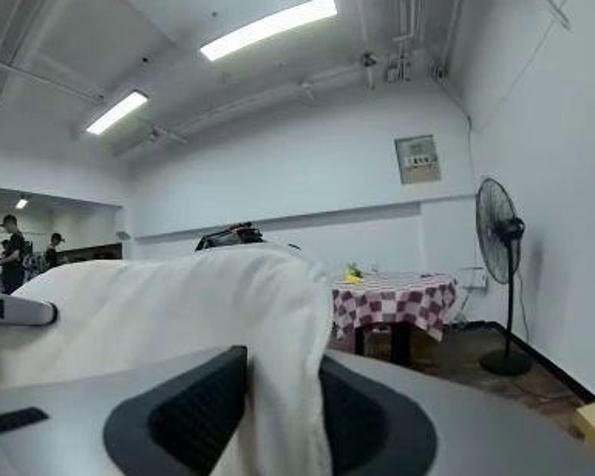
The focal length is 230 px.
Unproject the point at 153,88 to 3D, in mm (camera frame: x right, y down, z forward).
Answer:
(-1776, -1912, 2320)

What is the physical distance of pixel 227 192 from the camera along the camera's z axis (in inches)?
126.96

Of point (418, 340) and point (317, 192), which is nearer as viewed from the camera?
point (418, 340)

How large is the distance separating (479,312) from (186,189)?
4327 mm

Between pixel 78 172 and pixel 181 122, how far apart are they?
2165mm

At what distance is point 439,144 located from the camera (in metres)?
2.362

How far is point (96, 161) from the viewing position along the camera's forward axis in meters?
3.309

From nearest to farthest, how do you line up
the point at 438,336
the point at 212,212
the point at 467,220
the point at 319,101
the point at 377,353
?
the point at 438,336 → the point at 377,353 → the point at 467,220 → the point at 319,101 → the point at 212,212

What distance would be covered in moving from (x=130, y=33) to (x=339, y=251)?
11.410 feet

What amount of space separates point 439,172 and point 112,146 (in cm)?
541.3

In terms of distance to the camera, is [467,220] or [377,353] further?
[467,220]

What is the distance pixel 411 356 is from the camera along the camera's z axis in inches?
73.66

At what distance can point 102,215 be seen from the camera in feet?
13.578

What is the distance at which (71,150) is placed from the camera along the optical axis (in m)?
2.828

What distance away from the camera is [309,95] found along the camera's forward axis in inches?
102.02

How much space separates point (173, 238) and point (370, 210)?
314.9 centimetres

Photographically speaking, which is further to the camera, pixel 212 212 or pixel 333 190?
pixel 212 212

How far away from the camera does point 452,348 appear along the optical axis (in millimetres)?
1874

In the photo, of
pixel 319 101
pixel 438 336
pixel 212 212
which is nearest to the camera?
pixel 438 336

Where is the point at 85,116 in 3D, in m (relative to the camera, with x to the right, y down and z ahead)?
(-3.364, -1.990, 2.617)

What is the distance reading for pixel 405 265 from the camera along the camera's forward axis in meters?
2.537

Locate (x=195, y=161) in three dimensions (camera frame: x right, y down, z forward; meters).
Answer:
(-1.633, -1.249, 3.447)

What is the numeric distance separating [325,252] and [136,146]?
369.0 cm
